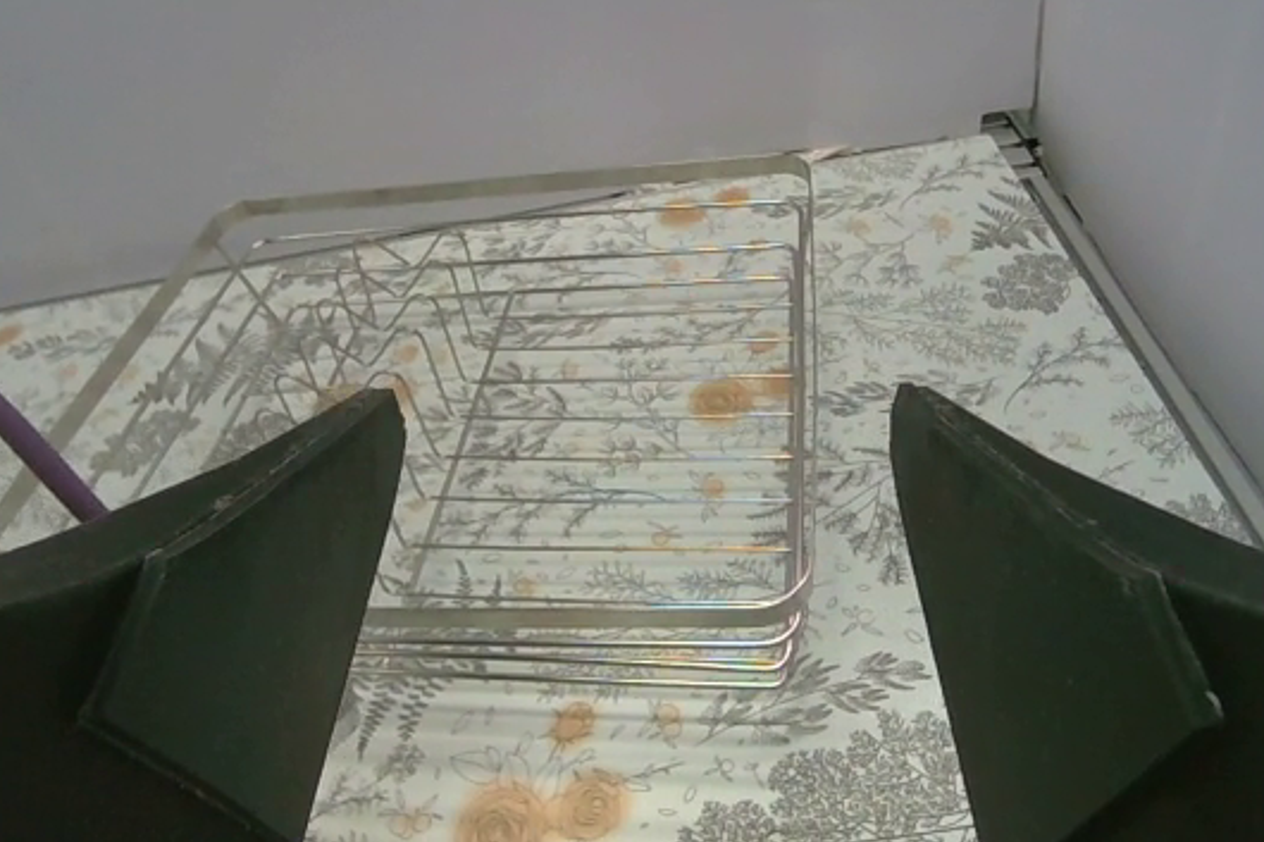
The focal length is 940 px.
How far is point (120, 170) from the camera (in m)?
0.76
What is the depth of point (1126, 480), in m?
0.49
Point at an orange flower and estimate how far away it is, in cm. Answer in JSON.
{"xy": [504, 814], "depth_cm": 41.5}
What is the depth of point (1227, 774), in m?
0.06
